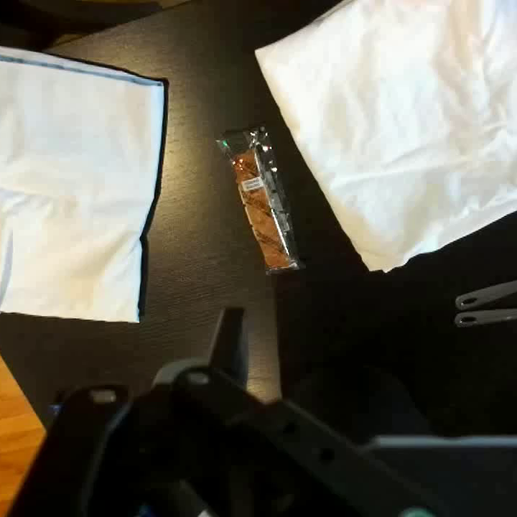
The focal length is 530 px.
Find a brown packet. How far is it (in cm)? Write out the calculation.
Position in the image: (245, 146)
Edge pixels: (239, 131), (286, 269)
Apparent span = √((286 - 239)² + (269 - 131)²) = 146 px
Actual span ≈ 15.2 cm
Distance = focal length · actual span / apparent span = 530 · 15.2 / 146 = 55.2 cm
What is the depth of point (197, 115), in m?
0.529
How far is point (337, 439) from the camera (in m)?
0.090
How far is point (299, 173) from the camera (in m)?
0.547
